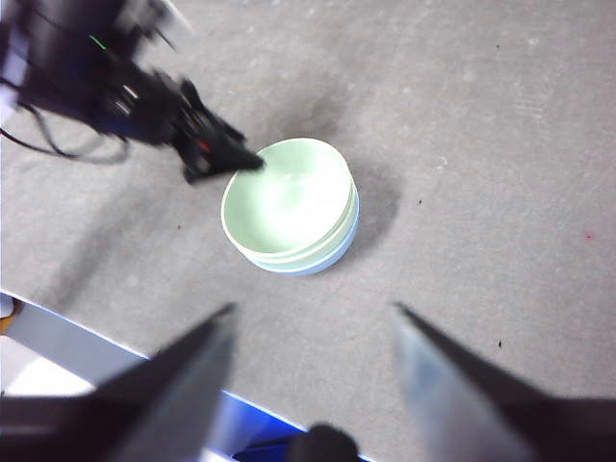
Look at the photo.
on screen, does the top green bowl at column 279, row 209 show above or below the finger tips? Above.
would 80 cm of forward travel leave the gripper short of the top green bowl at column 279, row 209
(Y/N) N.
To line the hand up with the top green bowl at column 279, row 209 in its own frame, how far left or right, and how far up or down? Left: 3.9 cm, down: 8.0 cm.
